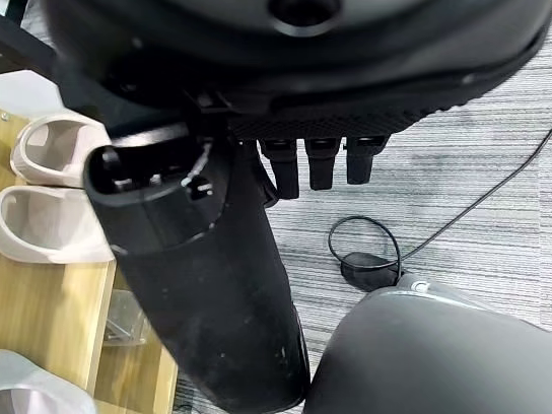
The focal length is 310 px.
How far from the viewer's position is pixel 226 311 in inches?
2.84

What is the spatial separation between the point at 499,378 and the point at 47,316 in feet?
1.63

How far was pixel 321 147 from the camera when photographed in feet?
0.38

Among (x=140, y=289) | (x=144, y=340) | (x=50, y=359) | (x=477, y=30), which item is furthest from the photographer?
(x=144, y=340)

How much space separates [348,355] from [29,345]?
1.644ft

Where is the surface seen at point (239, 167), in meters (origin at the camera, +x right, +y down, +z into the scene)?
(-0.008, -0.009, 0.070)

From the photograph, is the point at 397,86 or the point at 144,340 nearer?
the point at 397,86

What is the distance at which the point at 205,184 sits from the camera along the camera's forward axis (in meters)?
0.06

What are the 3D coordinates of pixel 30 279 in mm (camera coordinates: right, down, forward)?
(-346, 103, 444)

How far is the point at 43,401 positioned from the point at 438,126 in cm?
73.3

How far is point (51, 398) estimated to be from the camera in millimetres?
357

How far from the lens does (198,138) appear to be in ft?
0.20

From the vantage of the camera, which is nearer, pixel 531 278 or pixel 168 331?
pixel 168 331

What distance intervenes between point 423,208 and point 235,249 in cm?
56.9

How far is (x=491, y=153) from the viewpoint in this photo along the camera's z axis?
539 mm

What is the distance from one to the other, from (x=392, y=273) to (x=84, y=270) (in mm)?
488

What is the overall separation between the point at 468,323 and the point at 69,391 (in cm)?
43.7

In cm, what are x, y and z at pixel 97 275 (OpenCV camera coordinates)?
(-22.3, 8.6, 39.2)

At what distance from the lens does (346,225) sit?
59.7 centimetres

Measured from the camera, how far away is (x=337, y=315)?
0.57m

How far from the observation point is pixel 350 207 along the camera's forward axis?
601mm

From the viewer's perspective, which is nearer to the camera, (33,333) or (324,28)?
(324,28)

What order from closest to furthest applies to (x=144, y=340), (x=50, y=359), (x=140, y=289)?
(x=140, y=289), (x=50, y=359), (x=144, y=340)
